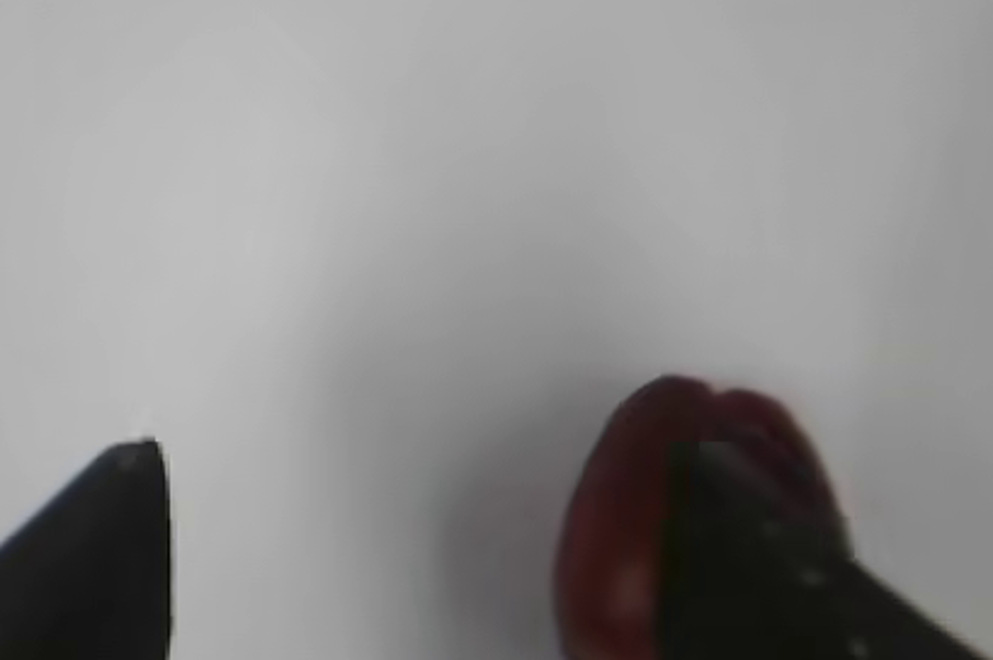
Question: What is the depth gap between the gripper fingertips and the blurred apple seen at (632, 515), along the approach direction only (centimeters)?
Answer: Approximately 13.9 cm.

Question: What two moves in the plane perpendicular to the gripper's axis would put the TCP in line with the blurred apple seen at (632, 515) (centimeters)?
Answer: 5.3 cm to the right, 9.4 cm down.

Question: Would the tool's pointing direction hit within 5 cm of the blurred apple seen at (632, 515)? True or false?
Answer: False.

